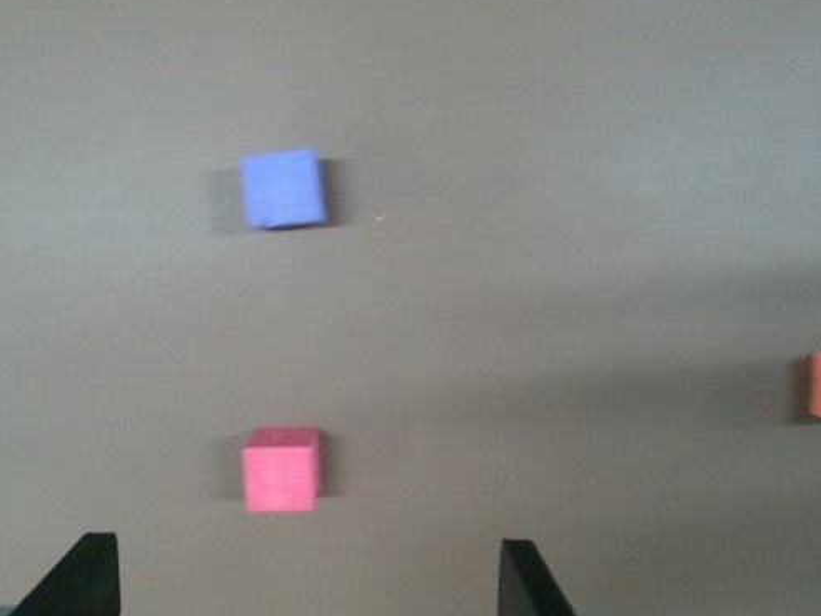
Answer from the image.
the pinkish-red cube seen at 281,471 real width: 2.7 inches
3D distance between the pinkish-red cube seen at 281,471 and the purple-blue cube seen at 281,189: 9.5 inches
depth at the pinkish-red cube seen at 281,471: 22.4 inches
